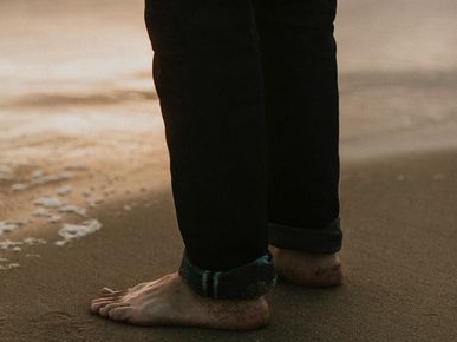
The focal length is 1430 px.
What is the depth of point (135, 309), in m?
2.097
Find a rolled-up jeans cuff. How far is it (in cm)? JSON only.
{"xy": [232, 278], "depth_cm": 203.5}
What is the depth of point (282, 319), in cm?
210.9
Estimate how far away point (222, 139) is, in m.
1.957
